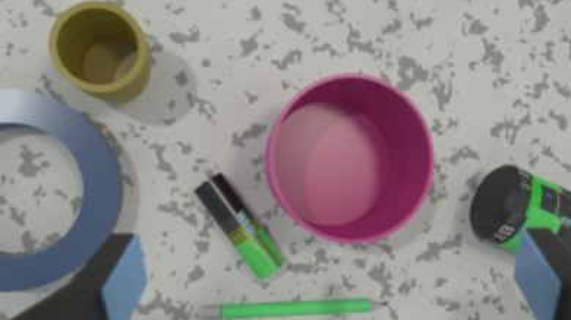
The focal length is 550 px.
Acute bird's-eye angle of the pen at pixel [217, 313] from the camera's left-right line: 0°
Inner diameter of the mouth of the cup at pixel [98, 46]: 4.0 centimeters
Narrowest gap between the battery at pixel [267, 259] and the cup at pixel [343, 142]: 1.7 centimeters
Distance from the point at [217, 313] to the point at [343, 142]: 13.7 centimeters
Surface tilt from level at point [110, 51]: 0°
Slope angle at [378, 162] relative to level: 0°
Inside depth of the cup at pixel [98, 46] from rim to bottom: 5.1 centimeters
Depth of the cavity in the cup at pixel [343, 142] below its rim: 6.2 centimeters
